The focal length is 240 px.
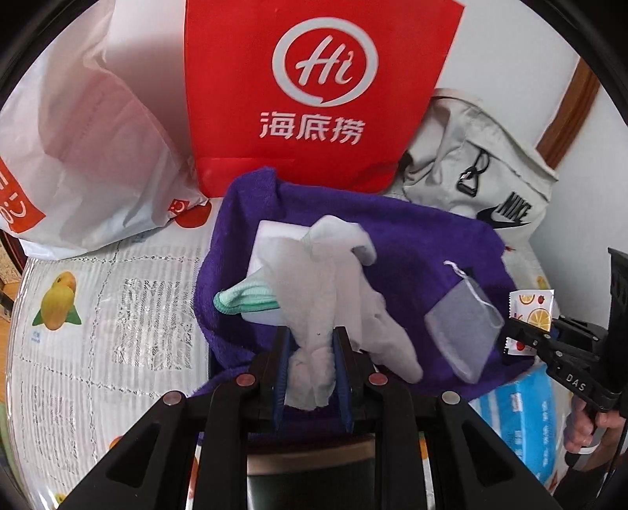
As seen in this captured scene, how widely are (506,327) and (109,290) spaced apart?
37.1 cm

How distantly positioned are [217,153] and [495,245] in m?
0.354

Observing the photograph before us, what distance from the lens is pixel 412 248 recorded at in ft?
0.836

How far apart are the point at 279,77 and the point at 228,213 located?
123mm

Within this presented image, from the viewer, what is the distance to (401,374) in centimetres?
15.9

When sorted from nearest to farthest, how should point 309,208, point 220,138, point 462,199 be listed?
1. point 220,138
2. point 309,208
3. point 462,199

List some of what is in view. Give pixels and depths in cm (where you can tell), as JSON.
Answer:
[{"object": "white plastic bag", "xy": [86, 156]}, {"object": "purple towel", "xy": [412, 243], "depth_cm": 25.9}, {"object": "green cloth", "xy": [243, 299], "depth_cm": 14.5}, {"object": "grey mesh drawstring pouch", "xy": [459, 333]}, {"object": "white glove", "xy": [345, 250], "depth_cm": 17.8}, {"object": "red paper bag", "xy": [314, 78], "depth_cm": 14.8}]

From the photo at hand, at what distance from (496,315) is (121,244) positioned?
42.2cm

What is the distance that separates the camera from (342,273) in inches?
6.43

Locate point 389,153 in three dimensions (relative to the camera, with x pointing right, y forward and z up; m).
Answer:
(0.086, 0.228, 0.129)

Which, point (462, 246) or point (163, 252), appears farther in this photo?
point (462, 246)

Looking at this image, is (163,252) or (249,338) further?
(163,252)

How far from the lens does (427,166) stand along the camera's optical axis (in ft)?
0.850

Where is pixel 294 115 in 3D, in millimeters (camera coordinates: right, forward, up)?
(-14, 176, 136)

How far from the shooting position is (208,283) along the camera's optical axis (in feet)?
0.512

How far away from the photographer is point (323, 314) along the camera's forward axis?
134 mm

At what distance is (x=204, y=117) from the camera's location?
16.3 centimetres

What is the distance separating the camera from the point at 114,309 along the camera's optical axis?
0.159 meters
